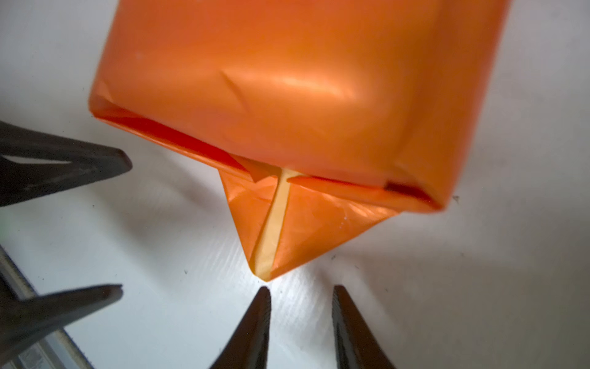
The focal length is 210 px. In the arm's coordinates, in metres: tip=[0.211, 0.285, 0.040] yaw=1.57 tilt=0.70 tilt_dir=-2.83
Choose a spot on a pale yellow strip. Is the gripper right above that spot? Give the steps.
Pale yellow strip: pixel (265, 250)
Spot straight below the gripper: (312, 280)
Offset right in the picture ≈ -0.030 m
Offset up in the picture ≈ 0.016 m
Picture right, in the arm's axes = (cos(yaw), sin(yaw)) = (cos(1.57), sin(1.57)) = (0.001, 1.000)
Picture up, in the arm's axes = (-sin(yaw), cos(yaw)) = (-1.000, 0.001)
Move = offset right × picture right + offset up × picture up = -0.030 × (0.001, 1.000) + 0.016 × (-1.000, 0.001) = (-0.016, -0.030) m
New position = tip + move = (0.211, 0.285) + (-0.016, -0.030) = (0.195, 0.255) m
Distance to move = √((-0.016)² + (-0.030)²) = 0.034 m
Lined up (within 0.02 m)? 0.034 ≥ 0.02, so no
